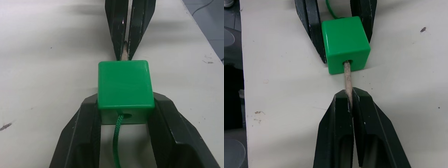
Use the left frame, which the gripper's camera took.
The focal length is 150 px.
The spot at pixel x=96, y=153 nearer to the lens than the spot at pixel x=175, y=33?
yes
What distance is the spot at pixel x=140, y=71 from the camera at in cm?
about 8.2 centimeters
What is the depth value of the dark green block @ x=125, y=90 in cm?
about 7.6 centimeters
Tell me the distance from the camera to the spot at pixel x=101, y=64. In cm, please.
about 8.4 centimeters
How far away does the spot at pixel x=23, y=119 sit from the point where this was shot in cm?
about 9.7 centimeters
